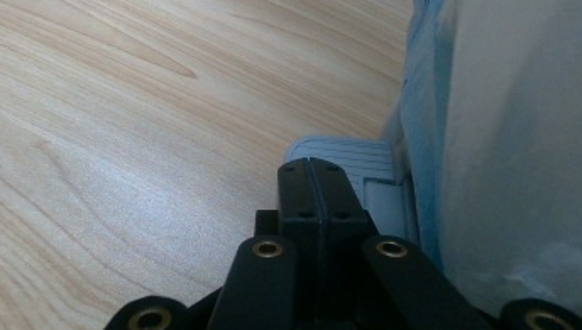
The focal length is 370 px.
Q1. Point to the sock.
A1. Not in frame

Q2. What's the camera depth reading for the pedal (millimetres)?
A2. 110 millimeters

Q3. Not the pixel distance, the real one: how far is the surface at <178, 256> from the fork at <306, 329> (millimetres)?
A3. No fork visible

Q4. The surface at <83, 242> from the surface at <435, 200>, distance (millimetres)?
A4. 98 millimeters

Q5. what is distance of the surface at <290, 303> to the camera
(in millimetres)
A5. 57 millimeters

